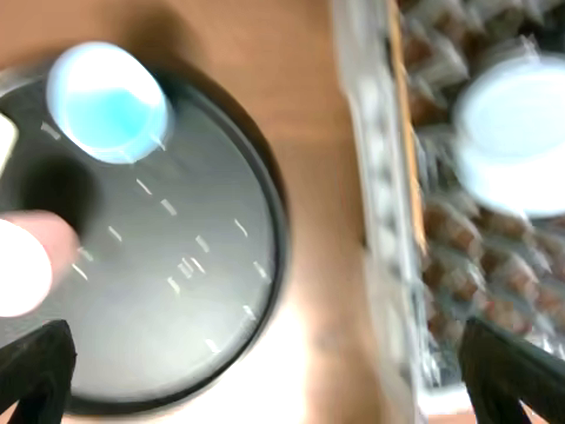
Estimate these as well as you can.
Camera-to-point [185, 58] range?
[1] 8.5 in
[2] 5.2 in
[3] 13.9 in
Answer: 3
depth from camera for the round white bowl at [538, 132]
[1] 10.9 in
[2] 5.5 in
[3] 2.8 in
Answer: 1
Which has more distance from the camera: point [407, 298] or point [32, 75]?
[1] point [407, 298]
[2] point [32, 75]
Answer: 2
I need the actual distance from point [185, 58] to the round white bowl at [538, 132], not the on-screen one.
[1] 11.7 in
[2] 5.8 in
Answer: 1
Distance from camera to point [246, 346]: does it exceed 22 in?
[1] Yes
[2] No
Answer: 2
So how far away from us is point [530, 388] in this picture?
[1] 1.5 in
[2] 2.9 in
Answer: 2
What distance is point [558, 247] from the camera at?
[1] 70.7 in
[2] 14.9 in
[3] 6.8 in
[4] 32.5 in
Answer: 2
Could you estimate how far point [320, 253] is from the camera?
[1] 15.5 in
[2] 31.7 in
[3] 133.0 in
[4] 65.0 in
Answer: 1
